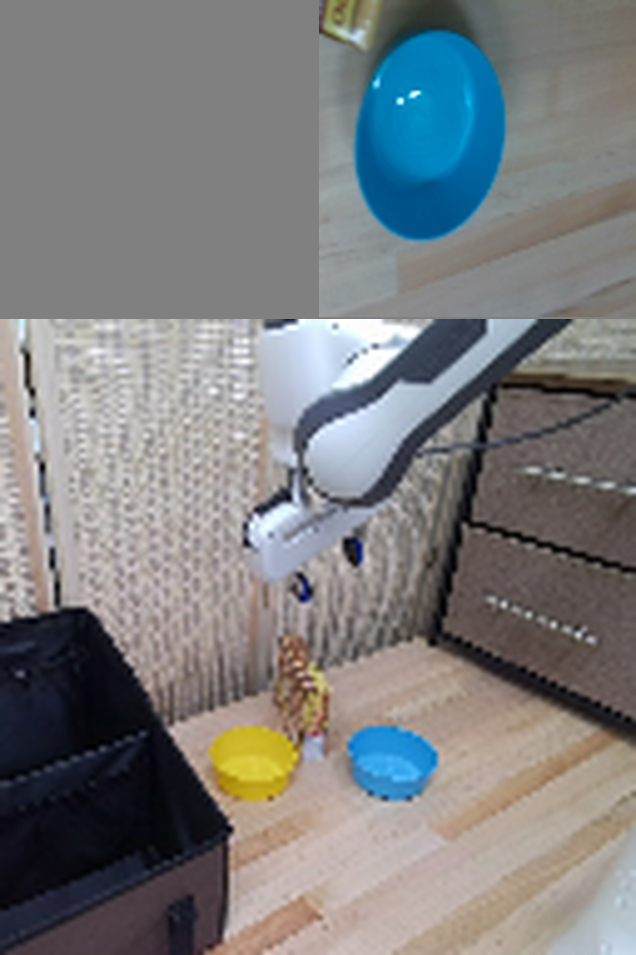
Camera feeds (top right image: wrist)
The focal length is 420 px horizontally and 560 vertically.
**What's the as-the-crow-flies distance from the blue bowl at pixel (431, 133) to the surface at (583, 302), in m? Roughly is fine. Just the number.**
0.27

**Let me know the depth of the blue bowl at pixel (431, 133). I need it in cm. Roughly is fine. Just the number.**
42

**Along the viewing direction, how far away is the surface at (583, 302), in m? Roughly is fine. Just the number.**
0.54

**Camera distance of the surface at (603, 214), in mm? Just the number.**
507

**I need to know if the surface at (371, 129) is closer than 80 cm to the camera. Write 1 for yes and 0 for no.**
1

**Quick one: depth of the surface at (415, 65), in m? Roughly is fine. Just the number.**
0.39

